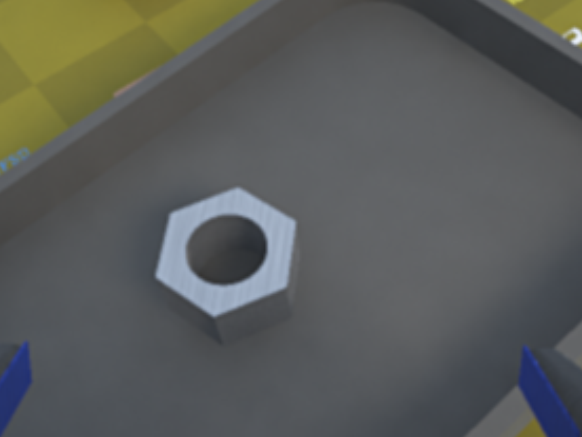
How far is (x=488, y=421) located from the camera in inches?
6.65

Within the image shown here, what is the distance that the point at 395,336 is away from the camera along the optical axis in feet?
0.659

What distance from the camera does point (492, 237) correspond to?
8.45 inches

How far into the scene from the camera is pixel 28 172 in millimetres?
214

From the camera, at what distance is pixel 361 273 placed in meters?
0.211

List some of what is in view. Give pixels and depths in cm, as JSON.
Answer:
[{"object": "tray", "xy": [321, 414], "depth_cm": 19.1}, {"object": "nut", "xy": [220, 235], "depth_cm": 21.1}]

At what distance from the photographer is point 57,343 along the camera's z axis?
206 millimetres
